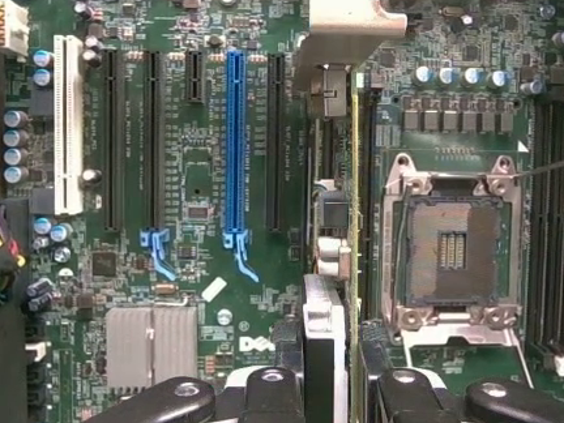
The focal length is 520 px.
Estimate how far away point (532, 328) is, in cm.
27.7
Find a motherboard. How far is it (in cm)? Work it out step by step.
Pixel: (186, 186)
Endpoints: (30, 201), (533, 199)
Span in the image = √((533 − 30)² + (201 − 199)²) = 503 px
Actual span ≈ 26.2 cm
Distance = focal length × actual span ÷ span in the image = 520 × 26.2 ÷ 503 = 27.1 cm
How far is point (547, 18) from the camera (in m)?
0.274
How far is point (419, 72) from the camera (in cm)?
26.2
